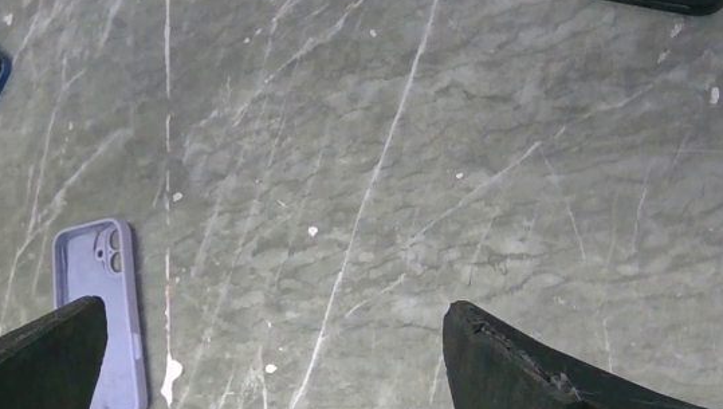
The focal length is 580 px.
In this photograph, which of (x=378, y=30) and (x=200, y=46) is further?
(x=200, y=46)

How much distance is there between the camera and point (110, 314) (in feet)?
1.389

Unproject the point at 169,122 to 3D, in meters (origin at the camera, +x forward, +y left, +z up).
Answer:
(0.426, 0.144, 0.061)

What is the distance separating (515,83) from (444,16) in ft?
0.200

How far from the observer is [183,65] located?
42.8 cm

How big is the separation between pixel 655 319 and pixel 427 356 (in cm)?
11.9

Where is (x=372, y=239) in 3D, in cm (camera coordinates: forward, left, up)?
(36.3, -0.6, -2.2)

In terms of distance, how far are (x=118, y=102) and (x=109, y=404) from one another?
0.768ft

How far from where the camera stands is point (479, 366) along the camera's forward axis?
12.1 centimetres

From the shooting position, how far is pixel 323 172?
1.243 feet

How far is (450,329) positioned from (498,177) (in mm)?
212

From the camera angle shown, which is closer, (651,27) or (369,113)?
(651,27)

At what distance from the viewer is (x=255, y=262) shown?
1.274 ft

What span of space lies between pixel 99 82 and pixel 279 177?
18.7cm

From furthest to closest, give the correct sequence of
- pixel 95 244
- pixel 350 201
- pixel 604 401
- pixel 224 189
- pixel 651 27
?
pixel 95 244 → pixel 224 189 → pixel 350 201 → pixel 651 27 → pixel 604 401

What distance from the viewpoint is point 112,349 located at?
0.419 metres

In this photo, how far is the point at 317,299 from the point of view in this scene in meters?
0.371

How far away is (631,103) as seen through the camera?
325 millimetres

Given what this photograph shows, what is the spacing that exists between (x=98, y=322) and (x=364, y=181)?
0.798ft

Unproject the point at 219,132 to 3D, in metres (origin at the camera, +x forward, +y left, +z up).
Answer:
(0.410, 0.102, 0.051)

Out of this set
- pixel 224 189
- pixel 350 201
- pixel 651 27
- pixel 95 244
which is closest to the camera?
pixel 651 27

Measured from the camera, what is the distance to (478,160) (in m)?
0.347

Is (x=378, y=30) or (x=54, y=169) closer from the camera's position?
(x=378, y=30)
